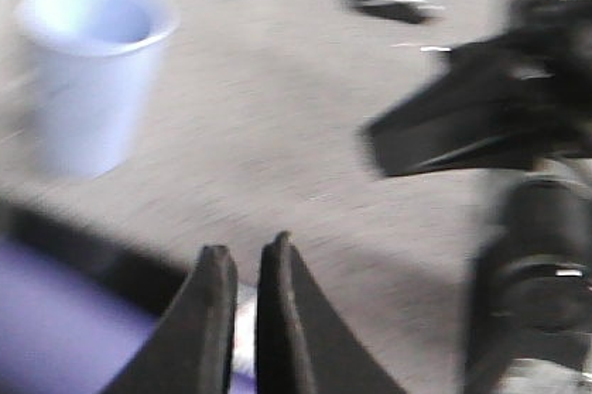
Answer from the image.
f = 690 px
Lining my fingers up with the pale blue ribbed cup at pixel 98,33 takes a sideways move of 0.093m left.
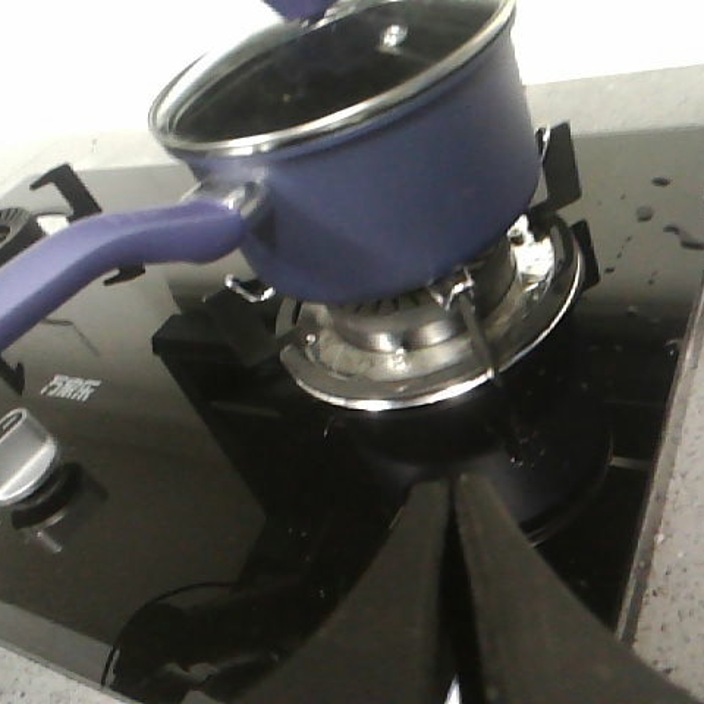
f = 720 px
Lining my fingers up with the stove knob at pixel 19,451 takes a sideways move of 0.225m left.
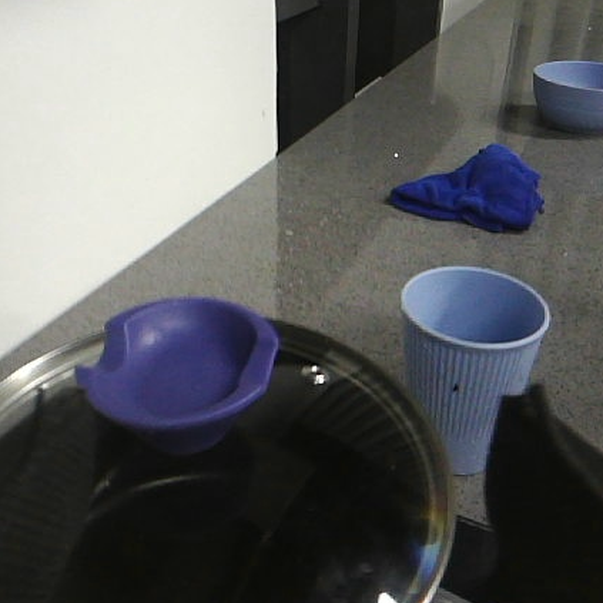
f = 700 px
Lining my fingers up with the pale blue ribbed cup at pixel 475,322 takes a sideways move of 0.117m right.
